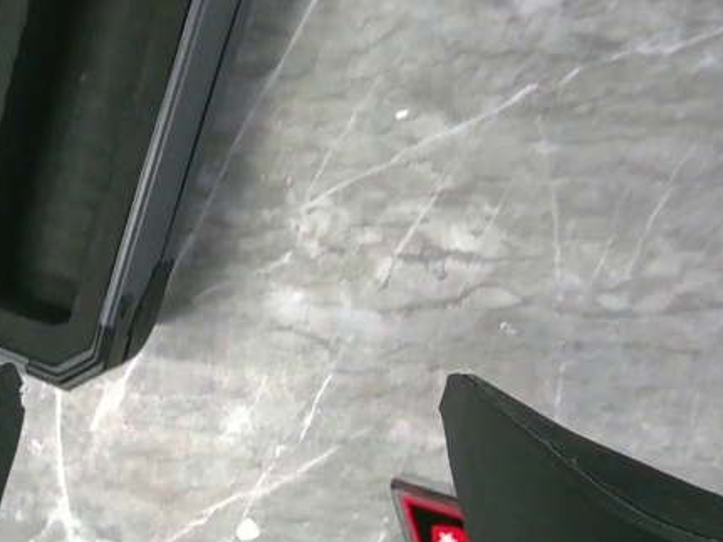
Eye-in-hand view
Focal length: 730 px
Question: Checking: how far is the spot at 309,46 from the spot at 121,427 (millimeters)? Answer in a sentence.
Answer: They're about 176 mm apart.

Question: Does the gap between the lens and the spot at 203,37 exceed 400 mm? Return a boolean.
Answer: false

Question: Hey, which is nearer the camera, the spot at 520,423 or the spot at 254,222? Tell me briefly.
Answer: Closer: the spot at 520,423

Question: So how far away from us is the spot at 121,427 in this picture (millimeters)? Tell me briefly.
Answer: Depth: 305 mm.

